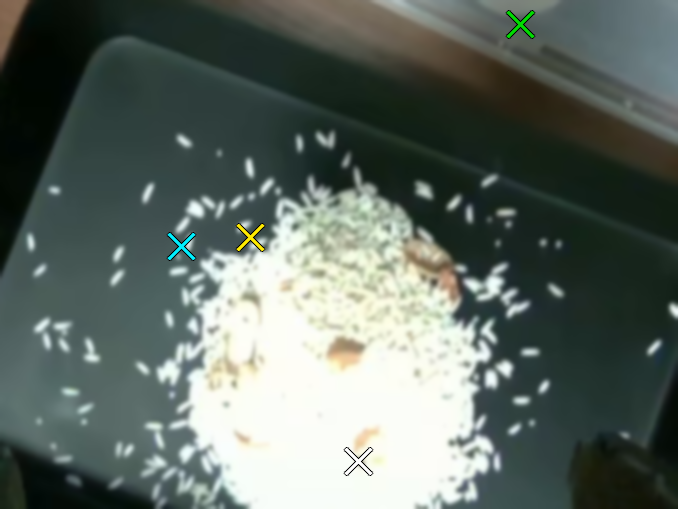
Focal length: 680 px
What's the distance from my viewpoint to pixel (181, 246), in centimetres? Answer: 25.0 cm.
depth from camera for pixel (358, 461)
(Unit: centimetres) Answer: 25.0 cm.
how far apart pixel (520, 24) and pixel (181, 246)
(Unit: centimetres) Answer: 14.9 cm.
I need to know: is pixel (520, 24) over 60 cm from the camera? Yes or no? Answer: No.
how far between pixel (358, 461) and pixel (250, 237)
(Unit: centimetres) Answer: 9.1 cm.
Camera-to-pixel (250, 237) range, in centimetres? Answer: 25.1 cm.
